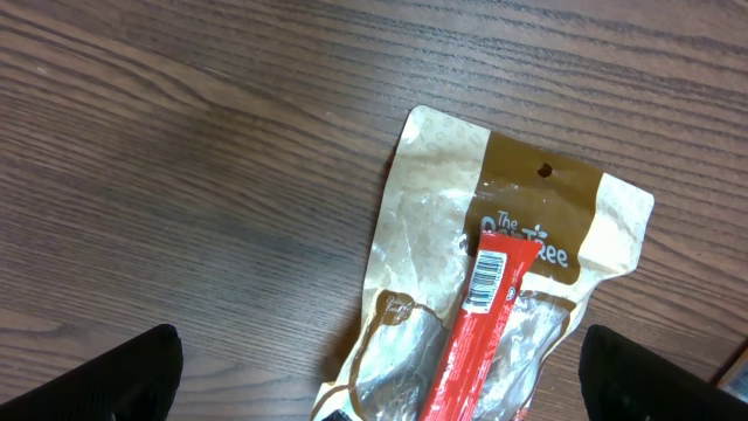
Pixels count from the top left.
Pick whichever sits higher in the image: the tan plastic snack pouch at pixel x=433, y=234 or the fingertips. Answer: The tan plastic snack pouch at pixel x=433, y=234 is higher in the image.
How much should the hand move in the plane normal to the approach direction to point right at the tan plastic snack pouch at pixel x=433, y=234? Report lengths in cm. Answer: Shift 3.1 centimetres to the right and 2.9 centimetres down.
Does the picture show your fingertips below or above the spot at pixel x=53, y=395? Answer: In the picture, the fingertips are above the spot at pixel x=53, y=395.
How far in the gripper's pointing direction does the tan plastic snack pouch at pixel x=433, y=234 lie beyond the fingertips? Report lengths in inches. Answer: Approx. 4.3 inches.
